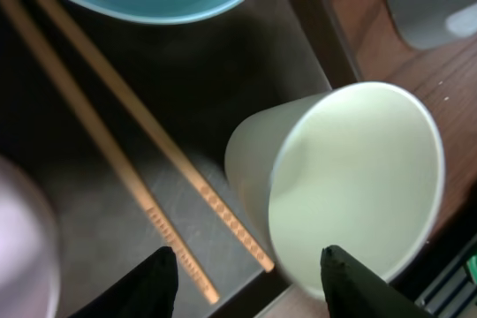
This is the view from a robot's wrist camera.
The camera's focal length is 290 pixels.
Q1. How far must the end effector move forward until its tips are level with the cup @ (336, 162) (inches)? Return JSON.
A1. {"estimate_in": 2.5}

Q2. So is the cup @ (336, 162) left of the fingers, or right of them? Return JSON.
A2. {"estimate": "right"}

